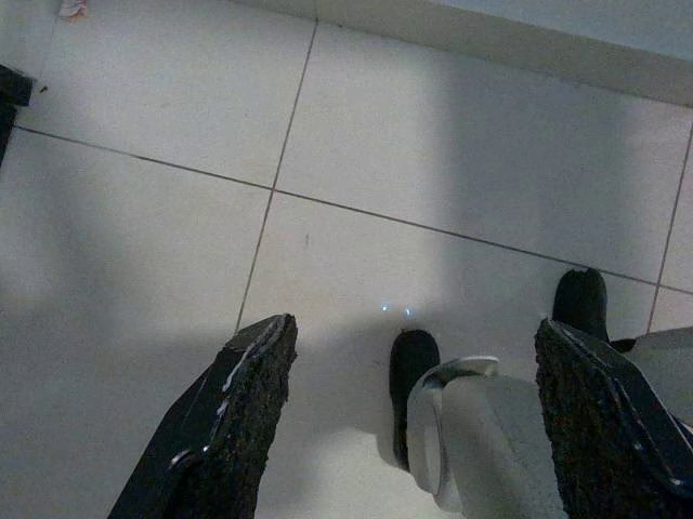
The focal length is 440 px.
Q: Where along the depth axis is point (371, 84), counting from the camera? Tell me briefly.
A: The camera is 25.7 inches from point (371, 84).
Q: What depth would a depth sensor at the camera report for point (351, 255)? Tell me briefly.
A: Estimated at 24.9 inches.
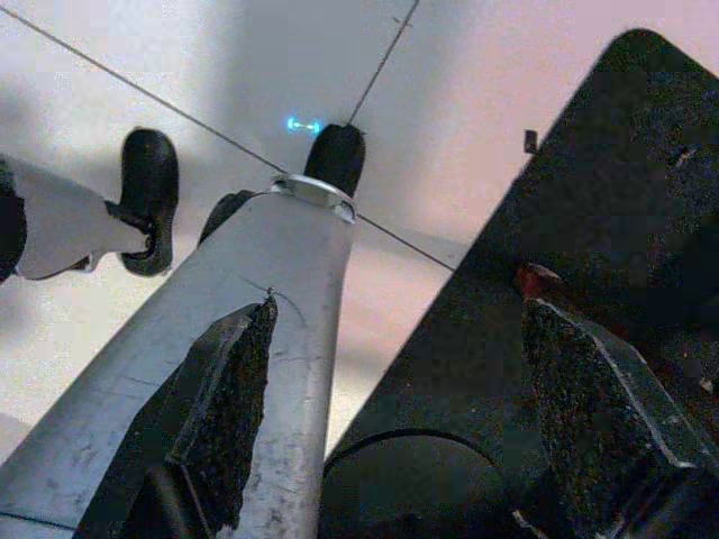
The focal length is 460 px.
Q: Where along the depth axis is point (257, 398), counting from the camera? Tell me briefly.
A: The camera is 3.9 inches from point (257, 398).
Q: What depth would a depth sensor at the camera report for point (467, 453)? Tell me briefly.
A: Estimated at 31.1 inches.
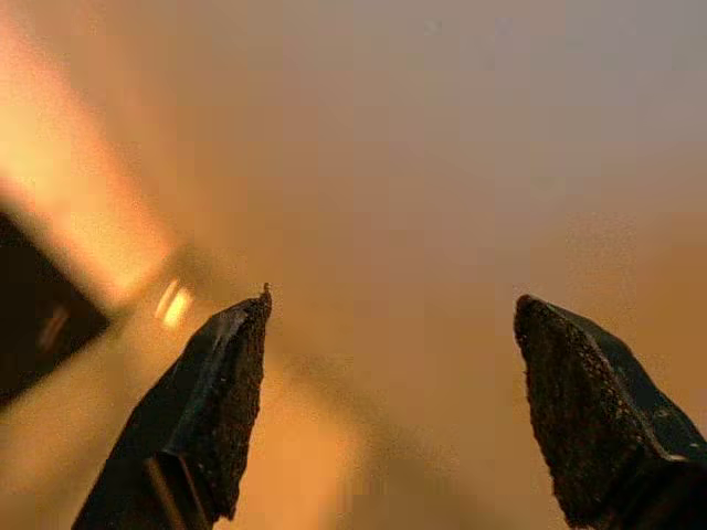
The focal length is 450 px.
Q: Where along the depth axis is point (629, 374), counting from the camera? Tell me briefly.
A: The camera is 3.1 inches from point (629, 374).
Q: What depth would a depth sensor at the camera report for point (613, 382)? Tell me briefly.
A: Estimated at 3.0 inches.
